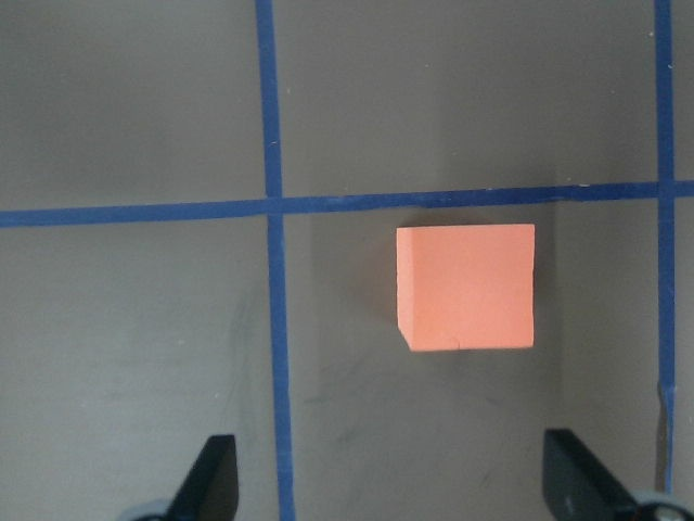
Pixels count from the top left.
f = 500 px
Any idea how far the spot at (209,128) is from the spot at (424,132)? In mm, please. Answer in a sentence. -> My estimate is 126mm.
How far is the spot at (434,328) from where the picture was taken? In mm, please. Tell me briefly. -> 244mm or so.
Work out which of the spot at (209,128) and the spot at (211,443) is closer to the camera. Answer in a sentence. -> The nearer one is the spot at (211,443).
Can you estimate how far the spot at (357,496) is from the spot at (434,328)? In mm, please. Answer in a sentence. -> They're about 136mm apart.
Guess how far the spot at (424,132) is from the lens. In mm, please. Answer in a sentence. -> It's 295mm away.
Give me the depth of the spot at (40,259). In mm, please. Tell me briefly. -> About 300mm.
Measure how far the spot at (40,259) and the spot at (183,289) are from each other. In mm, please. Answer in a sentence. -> That's roughly 87mm.
